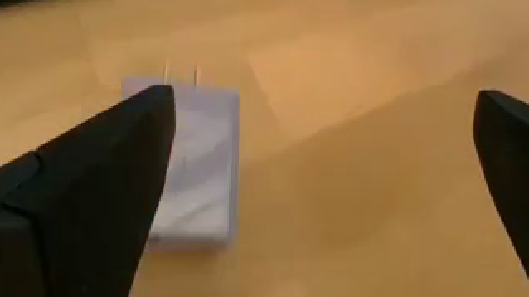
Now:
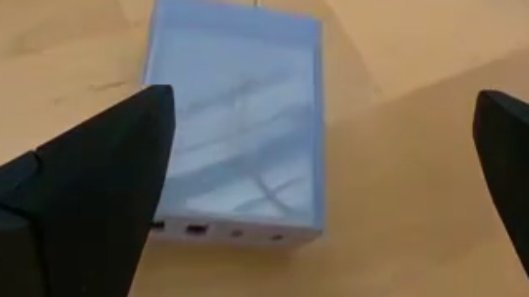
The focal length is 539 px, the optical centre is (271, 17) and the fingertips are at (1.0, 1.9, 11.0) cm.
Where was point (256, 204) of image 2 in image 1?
[180, 223]
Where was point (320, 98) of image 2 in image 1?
[236, 147]
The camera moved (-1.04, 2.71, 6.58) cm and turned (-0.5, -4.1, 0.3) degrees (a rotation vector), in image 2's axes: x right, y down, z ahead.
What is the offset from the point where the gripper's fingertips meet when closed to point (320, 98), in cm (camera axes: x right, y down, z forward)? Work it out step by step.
Same point in image 1: (236, 147)
Lens distortion: small
Corrected for the turn = (236, 147) rotated by (0.5, 4.1, -0.3) degrees = (275, 142)
Parallax in x = 275 - 320 = -45 px
Pixels from centre = 275 - 271 = 4 px
Depth = (focal length * move right - pixels from centre * move ahead) / parallax = (539 * (-1.04) - 4 * 6.58) / (-45) = (-560.56 - 26.32) / (-45) = -586.88 / (-45) = 13.0 cm
Right of the camera = (x - centre x) * depth / focal length = (320 - 271) * 13.0 / 539 = 1.2 cm
Down from the camera = (y - centre y) * depth / focal length = (98 - 17) * 13.0 / 539 = 2.0 cm
From the fingertips = (right, down, depth) - fingertips = (1.2, 2.0, 13.0) - (1.0, 1.9, 11.0) = (0.2, 0.1, 2.0) cm
Between the fingers? no
